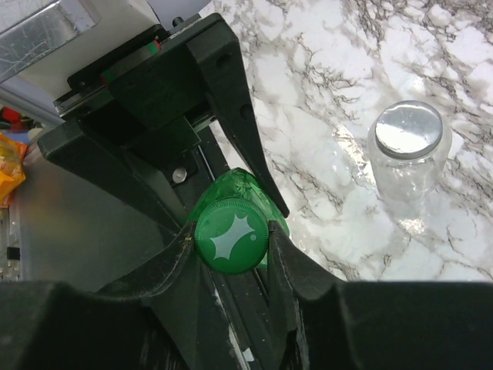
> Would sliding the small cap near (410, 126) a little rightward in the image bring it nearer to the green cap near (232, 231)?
no
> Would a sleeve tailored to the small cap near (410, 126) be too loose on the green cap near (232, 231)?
yes
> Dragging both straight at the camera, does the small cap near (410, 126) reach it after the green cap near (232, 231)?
yes
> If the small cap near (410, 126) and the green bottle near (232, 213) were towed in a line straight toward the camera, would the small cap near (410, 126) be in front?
no
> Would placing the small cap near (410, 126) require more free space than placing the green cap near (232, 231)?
yes
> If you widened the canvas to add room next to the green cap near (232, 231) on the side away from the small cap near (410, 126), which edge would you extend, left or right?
left
